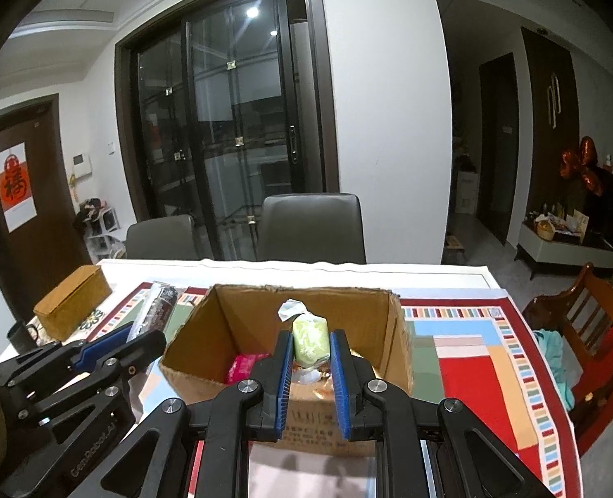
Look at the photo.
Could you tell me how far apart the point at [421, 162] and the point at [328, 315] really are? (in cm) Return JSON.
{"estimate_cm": 113.1}
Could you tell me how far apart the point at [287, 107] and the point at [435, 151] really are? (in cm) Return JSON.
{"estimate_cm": 80.8}
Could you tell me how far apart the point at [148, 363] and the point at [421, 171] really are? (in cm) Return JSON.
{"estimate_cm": 132.7}
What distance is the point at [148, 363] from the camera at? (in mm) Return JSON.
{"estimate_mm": 118}
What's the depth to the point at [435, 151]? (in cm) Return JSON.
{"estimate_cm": 109.7}
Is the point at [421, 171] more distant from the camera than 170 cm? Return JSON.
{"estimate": false}
